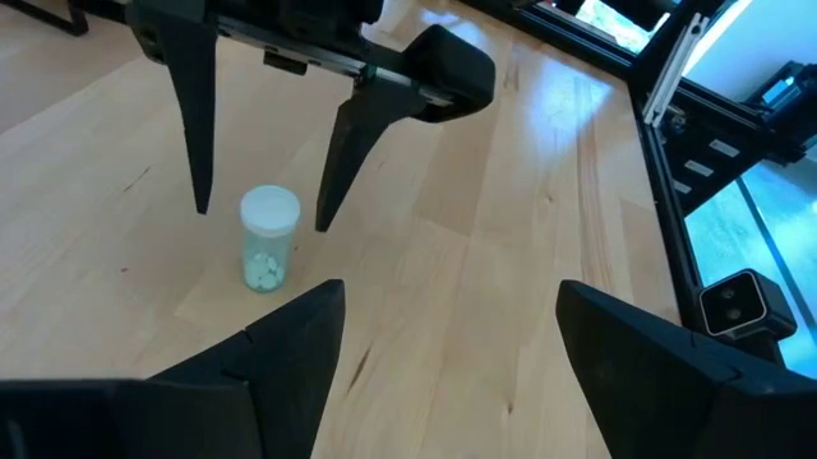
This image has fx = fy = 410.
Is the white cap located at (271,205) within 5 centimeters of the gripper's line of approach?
No
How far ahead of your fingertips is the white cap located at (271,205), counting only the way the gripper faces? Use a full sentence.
The along-axis distance from the fingertips to the white cap located at (271,205) works out to 8.5 centimeters.
